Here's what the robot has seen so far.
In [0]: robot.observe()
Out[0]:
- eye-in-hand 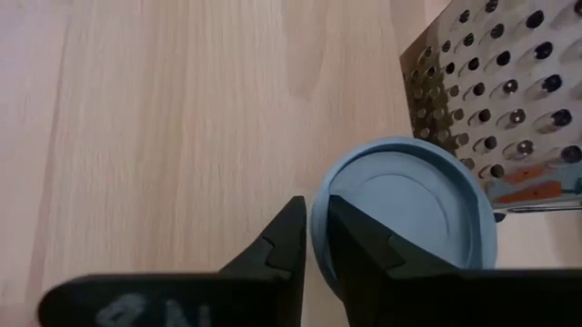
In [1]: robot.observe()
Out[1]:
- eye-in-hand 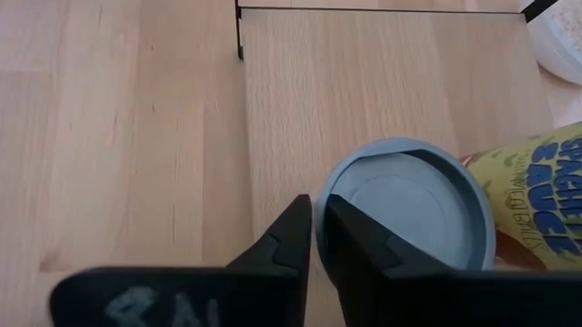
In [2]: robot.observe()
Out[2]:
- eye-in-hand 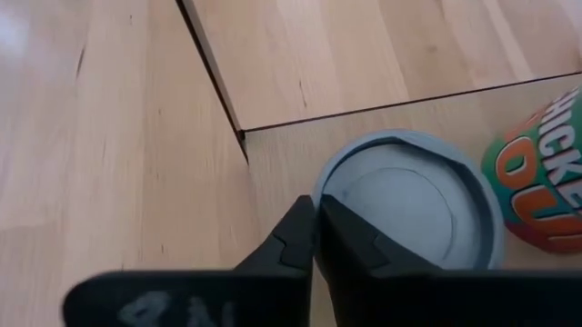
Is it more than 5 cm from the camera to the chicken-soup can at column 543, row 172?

yes

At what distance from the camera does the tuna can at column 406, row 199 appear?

11.1 cm

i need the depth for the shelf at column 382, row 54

21.3 cm

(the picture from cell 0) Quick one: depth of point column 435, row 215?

11.1 cm

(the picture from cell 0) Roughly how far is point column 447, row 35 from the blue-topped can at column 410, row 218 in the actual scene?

11.1 cm

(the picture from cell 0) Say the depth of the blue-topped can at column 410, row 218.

10.9 cm

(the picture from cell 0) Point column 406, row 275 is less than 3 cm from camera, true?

no

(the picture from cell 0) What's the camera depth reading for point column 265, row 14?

16.7 cm

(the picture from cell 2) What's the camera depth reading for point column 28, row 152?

19.3 cm

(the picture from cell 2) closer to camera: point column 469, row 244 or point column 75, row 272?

point column 469, row 244

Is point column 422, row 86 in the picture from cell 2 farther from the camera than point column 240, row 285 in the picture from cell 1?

yes

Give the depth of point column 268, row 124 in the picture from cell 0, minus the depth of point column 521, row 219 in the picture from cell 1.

3.4 cm

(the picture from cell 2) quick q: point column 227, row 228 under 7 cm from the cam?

no

